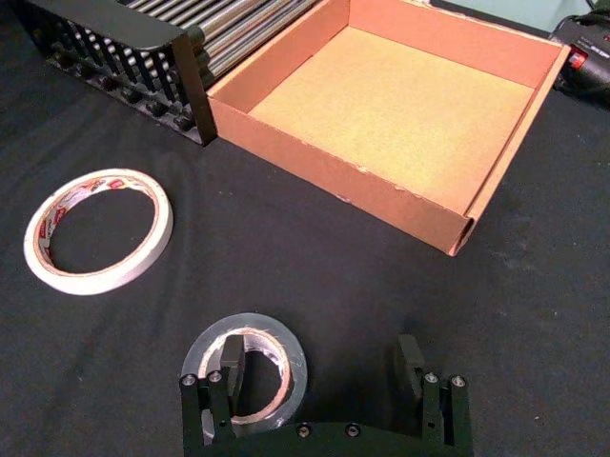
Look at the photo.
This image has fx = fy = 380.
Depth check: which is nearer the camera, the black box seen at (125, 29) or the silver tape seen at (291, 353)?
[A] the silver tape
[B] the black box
[A]
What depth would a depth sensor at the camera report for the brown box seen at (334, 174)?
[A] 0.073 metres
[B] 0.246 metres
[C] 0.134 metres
[B]
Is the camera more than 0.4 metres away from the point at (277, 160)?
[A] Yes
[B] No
[B]
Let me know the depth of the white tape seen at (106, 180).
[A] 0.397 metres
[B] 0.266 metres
[B]
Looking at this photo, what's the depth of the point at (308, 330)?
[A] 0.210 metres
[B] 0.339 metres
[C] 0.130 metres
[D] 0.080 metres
[A]
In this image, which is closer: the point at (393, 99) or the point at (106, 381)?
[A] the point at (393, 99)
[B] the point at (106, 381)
[B]
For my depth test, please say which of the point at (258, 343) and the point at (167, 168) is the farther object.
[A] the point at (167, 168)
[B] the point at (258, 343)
[A]
